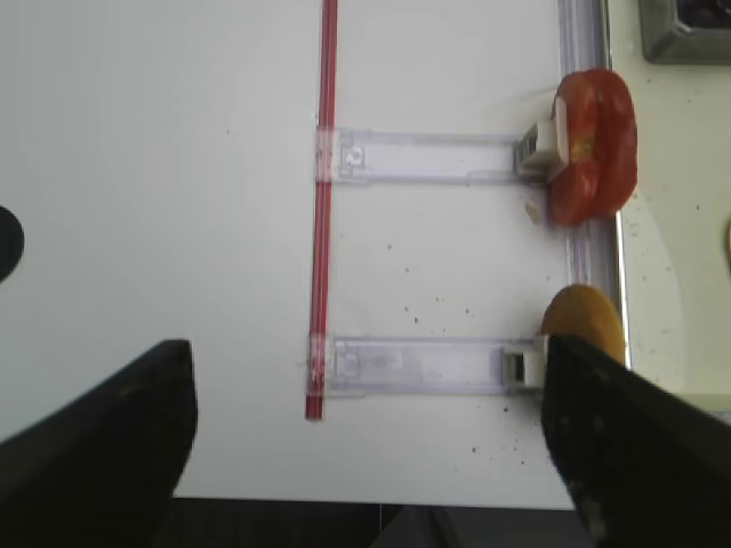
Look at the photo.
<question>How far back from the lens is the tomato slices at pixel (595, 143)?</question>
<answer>12.5in</answer>
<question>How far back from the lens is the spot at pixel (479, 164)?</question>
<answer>14.7in</answer>
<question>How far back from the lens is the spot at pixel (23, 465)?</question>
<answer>2.8in</answer>
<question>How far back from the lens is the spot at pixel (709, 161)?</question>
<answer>14.7in</answer>
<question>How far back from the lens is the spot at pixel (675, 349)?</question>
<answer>13.8in</answer>
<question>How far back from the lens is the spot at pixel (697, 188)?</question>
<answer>14.5in</answer>
